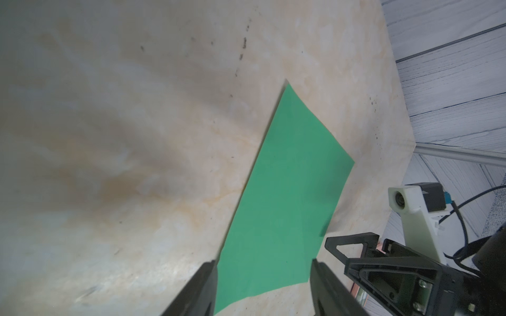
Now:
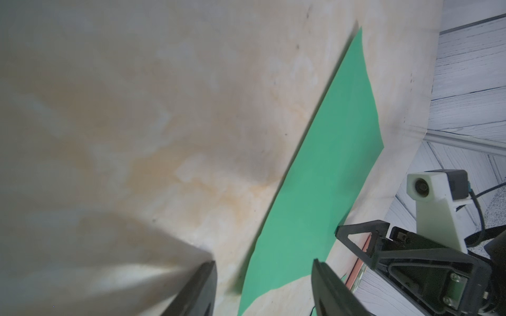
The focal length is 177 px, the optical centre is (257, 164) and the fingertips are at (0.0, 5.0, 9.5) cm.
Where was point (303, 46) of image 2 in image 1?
[236, 94]
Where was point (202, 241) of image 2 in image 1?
[162, 240]
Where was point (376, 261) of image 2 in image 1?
[348, 267]
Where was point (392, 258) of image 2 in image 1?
[362, 264]
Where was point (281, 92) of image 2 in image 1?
[221, 127]
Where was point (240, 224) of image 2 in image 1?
[197, 228]
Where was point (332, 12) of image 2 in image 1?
[260, 68]
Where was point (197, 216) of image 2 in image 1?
[156, 220]
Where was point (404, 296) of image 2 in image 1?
[377, 301]
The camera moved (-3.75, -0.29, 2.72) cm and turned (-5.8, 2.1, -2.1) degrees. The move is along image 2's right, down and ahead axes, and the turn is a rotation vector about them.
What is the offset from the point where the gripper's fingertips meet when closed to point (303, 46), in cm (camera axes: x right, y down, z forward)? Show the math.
Same point in image 1: (236, 94)
Lens distortion: small
Corrected for the turn = (236, 94) rotated by (5.8, -2.1, 2.1) degrees = (231, 71)
Shift in x = 231 - 303 = -72 px
Pixels from centre = 231 - 257 = -26 px
Depth = (focal length * move right - pixels from centre * move ahead) / shift = (177 * (-3.75) - (-26) * 2.72) / (-72) = (-663.75 - (-70.72)) / (-72) = -593.03 / (-72) = 8.2 cm
Right of the camera: about 2.1 cm
Down from the camera: about -5.2 cm
From the fingertips = (right, down, depth) - fingertips = (2.1, -5.2, 8.2) - (0.0, 5.0, 9.5) = (2.1, -10.2, -1.3) cm
If I closed now, would that point be between the fingertips? no
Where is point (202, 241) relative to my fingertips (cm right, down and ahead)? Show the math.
Same point in image 1: (162, 240)
Lens distortion: small
Corrected for the turn = (162, 240) rotated by (5.8, -2.1, 2.1) degrees = (155, 217)
Shift in x = 155 - 202 = -47 px
Pixels from centre = 155 - 257 = -102 px
Depth = (focal length * move right - pixels from centre * move ahead) / shift = (177 * (-3.75) - (-102) * 2.72) / (-47) = (-663.75 - (-277.44)) / (-47) = -386.31 / (-47) = 8.2 cm
Right of the camera: about -2.6 cm
Down from the camera: about 3.3 cm
From the fingertips = (right, down, depth) - fingertips = (-2.6, 3.3, 8.2) - (0.0, 5.0, 9.5) = (-2.6, -1.7, -1.3) cm
If I closed now, would that point be between the fingertips? no
